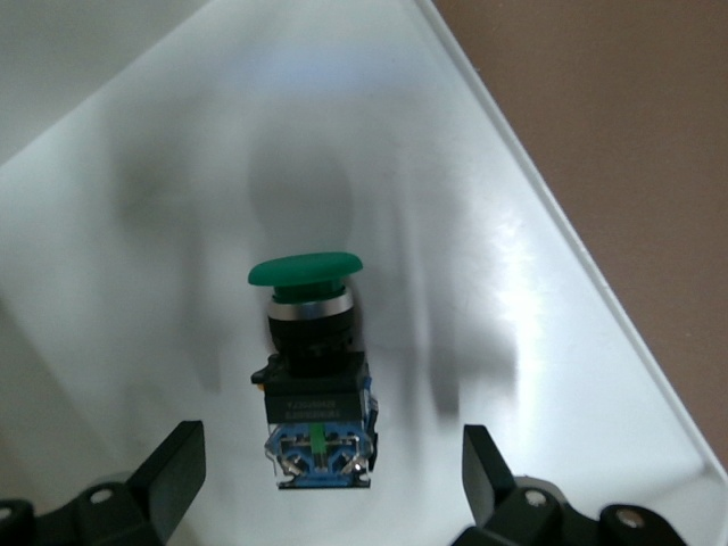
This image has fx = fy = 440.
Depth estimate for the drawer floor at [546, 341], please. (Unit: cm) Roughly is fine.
Approx. 17 centimetres

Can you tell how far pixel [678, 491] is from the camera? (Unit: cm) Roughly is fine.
Approx. 17 centimetres

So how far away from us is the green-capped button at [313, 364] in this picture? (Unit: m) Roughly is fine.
Approx. 0.15 metres

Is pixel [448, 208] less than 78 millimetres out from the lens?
No

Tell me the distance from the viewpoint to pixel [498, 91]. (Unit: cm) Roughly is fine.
Approx. 16 centimetres

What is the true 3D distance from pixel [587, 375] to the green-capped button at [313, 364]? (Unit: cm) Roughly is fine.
Approx. 11 centimetres

